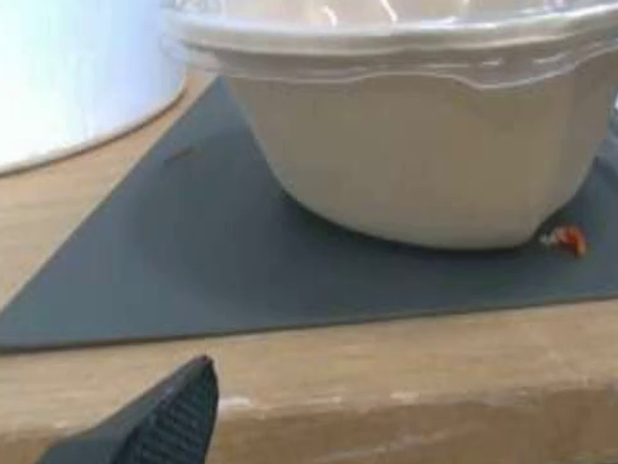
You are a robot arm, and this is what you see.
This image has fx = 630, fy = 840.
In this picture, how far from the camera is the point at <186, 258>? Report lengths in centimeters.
26.0 cm.

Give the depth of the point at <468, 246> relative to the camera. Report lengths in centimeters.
21.2 cm.

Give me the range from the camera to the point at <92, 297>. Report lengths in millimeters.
251 mm.

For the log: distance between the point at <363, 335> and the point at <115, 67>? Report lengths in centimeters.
24.9 cm.

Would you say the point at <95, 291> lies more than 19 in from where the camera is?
No.

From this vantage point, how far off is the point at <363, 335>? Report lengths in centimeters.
19.7 cm.

